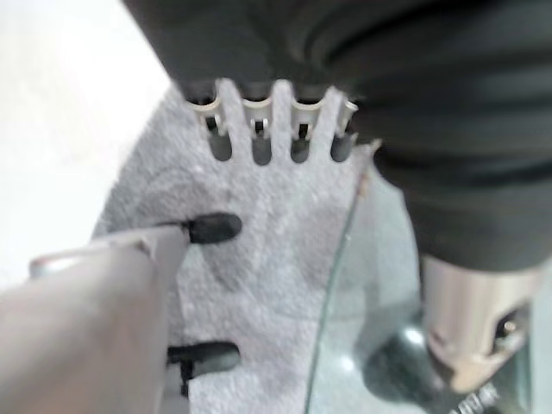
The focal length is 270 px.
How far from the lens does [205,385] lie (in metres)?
0.633

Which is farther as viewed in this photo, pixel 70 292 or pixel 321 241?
pixel 321 241

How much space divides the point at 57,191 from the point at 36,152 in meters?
0.089

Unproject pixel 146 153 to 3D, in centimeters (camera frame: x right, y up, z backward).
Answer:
(-30.3, 15.2, -59.5)

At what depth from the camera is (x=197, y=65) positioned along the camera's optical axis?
0.282ft

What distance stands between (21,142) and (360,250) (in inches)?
31.30

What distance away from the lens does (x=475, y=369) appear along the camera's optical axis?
0.062 meters

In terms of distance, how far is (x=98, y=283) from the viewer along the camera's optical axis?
22.2 cm

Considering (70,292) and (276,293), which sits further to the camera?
(276,293)

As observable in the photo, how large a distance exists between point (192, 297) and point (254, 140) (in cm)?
51.4

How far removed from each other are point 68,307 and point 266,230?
0.487m

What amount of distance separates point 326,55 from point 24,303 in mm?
221

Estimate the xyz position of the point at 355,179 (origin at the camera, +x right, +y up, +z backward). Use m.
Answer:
(0.186, 0.111, -0.695)

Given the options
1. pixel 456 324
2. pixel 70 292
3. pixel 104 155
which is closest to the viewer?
pixel 456 324

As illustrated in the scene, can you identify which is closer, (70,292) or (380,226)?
(70,292)

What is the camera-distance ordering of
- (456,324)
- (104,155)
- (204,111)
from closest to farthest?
1. (456,324)
2. (204,111)
3. (104,155)

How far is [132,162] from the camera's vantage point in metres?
0.591

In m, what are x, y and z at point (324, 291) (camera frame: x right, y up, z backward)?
(0.105, -0.176, -0.690)

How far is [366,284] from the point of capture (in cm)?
71.2

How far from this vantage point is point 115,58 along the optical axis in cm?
58.0

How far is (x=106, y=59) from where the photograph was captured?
577mm

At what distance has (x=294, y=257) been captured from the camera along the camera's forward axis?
2.190 feet

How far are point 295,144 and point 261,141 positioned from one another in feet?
0.102
